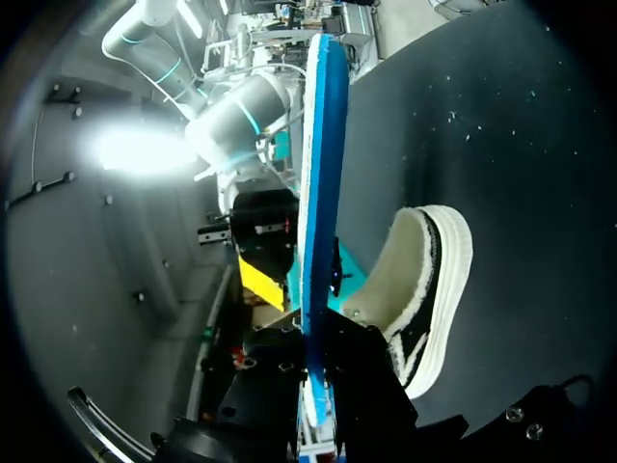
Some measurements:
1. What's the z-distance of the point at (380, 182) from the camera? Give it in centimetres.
29.8 centimetres
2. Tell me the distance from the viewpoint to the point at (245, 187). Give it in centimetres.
20.9 centimetres
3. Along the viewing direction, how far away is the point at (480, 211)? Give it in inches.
4.8 inches
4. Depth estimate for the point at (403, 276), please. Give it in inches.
6.3 inches
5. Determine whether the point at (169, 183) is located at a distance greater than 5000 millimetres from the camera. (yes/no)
no
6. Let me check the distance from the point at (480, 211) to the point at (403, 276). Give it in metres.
0.088 metres
